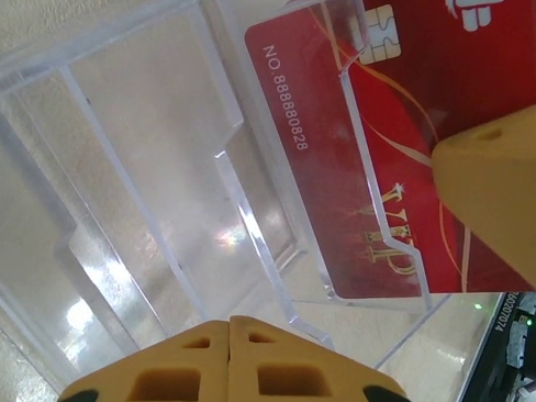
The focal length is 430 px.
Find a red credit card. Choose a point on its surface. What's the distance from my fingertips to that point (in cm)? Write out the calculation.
Where the fingertips would meet: at (226, 336), depth ~ 9.4 cm
Red credit card: at (455, 59), depth ~ 8.7 cm
Forward = object depth - fingertip depth = 8.7 - 9.4 = -0.7 cm
Right of the fingertips ~ 4.7 cm
Down from the fingertips ~ -5.9 cm
Total distance = sqrt(forward**2 + right**2 + down**2) = sqrt((-0.7)**2 + 4.7**2 + (-5.9)**2) = 7.6 cm
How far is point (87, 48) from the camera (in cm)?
10.8
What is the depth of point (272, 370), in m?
0.072
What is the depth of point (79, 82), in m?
0.108
